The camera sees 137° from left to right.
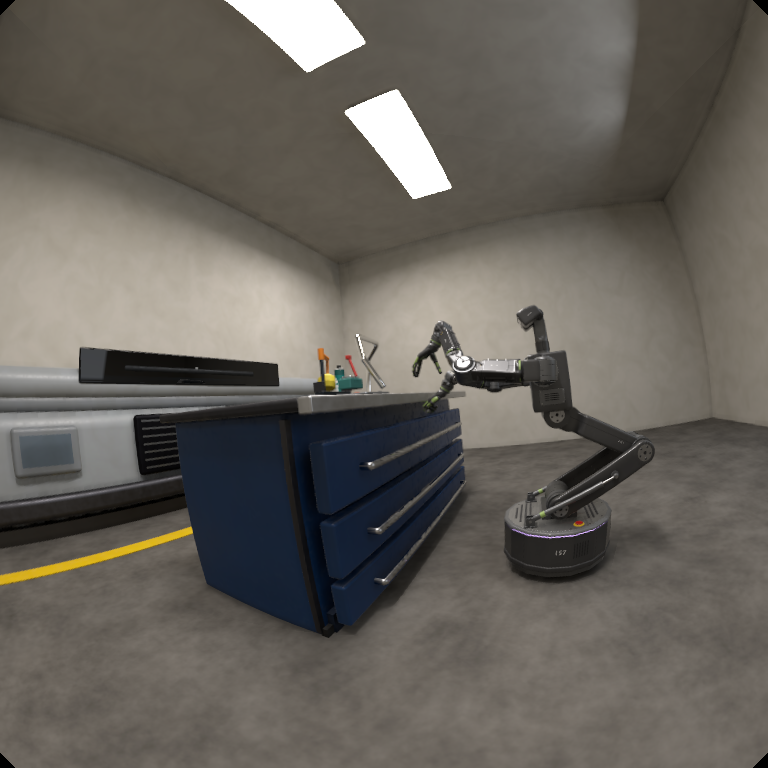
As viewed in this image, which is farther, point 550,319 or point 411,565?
point 550,319

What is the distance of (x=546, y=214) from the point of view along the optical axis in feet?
13.934

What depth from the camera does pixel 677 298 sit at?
131.43 inches

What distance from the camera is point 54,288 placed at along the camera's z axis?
5.145 ft

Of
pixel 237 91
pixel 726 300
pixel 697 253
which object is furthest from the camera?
pixel 697 253

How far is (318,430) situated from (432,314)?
14.234 feet

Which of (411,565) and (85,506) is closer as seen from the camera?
(411,565)

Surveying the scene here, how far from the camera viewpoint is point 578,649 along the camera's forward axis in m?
0.610

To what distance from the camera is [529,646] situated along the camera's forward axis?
0.701m

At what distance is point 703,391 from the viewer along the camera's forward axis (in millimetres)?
3149

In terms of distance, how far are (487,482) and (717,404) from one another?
13.226ft

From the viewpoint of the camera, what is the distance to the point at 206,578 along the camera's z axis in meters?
1.206

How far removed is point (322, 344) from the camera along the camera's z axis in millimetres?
5188

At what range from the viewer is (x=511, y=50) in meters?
1.485

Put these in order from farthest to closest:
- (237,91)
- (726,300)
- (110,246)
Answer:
1. (726,300)
2. (110,246)
3. (237,91)

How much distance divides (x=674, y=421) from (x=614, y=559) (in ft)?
13.323

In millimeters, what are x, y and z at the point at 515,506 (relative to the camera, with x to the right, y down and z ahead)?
(652, 607, 1421)

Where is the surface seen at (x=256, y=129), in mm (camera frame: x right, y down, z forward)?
(-1261, -2516, 2295)

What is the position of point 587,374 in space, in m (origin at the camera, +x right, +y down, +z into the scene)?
(2.975, -0.139, 4.046)

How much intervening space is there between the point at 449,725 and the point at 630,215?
20.045 feet

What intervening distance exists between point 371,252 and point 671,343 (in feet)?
17.480

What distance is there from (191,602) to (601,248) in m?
5.984

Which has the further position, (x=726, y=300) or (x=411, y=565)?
(x=726, y=300)
